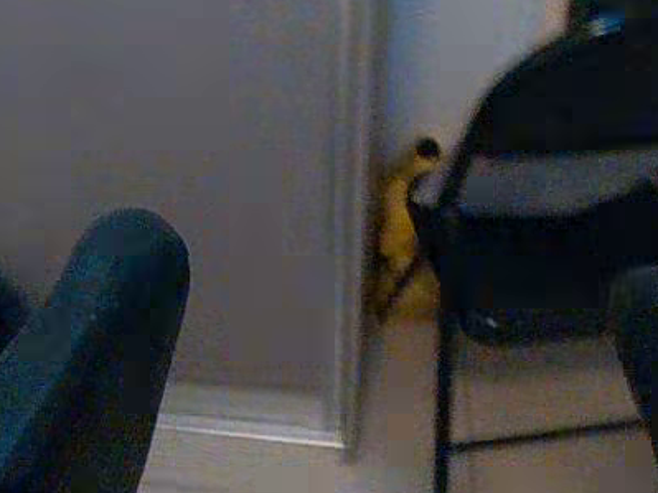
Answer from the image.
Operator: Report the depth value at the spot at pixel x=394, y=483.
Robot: about 99.7 centimeters
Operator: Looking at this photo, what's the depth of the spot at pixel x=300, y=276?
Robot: about 88.5 centimeters
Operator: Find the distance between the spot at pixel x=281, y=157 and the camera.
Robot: about 78.9 centimeters
